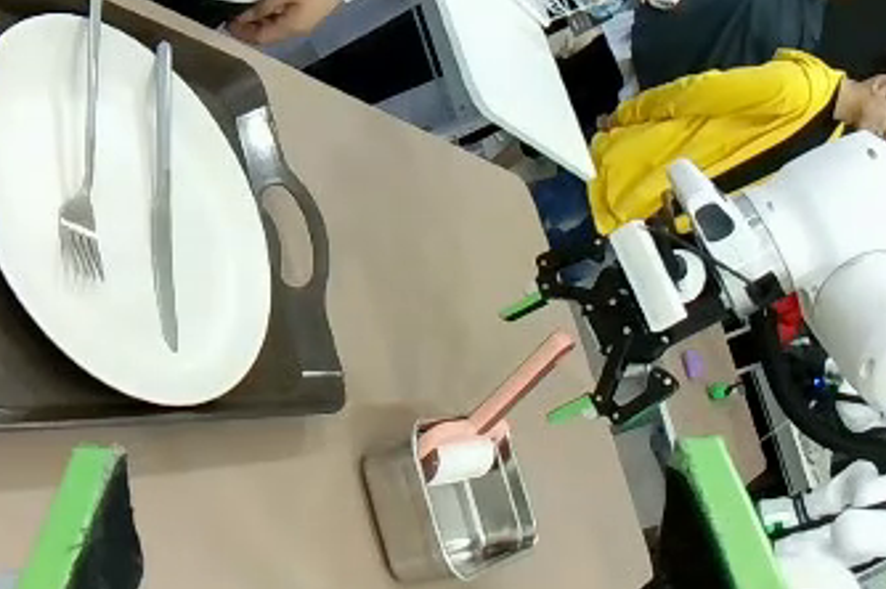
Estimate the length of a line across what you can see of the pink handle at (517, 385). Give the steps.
Physical span ≈ 10.7 cm
Edge pixels: (474, 429), (567, 335)
Span in the image = √((567 - 474)² + (429 - 335)²) = 132 px
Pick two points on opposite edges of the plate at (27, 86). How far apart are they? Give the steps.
Physical span ≈ 25.1 cm
Edge pixels: (22, 22), (211, 399)
Span in the image = √((211 - 22)² + (399 - 22)²) = 422 px
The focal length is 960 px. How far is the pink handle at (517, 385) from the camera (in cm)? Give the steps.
Depth = focal length × physical span / span in the image = 960 × 10.7 / 132 = 77.8 cm
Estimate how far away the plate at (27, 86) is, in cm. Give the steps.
Depth = focal length × physical span / span in the image = 960 × 25.1 / 422 = 57.1 cm
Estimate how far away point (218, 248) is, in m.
0.64
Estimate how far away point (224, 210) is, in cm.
65.5
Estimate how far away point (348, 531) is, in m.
0.66
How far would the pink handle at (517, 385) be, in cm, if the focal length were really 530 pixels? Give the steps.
Depth = focal length × physical span / span in the image = 530 × 10.7 / 132 = 43.0 cm
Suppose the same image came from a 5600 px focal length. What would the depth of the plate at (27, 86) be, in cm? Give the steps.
Depth = focal length × physical span / span in the image = 5600 × 25.1 / 422 = 333.1 cm
